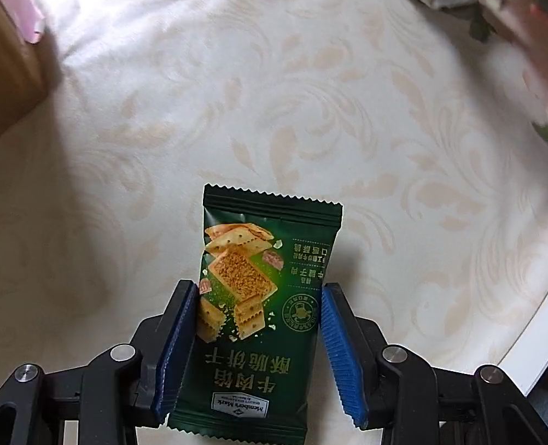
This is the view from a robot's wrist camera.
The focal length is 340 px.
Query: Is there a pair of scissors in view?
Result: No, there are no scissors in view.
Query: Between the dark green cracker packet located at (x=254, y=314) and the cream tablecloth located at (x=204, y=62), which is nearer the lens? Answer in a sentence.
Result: The dark green cracker packet is nearer.
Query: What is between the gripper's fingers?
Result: A dark green snack packet
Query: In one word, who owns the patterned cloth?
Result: Unknown
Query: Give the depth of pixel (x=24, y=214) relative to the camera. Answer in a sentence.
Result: It's about 12.6 centimeters away.
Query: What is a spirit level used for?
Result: It is used to check whether a surface is level or upright.
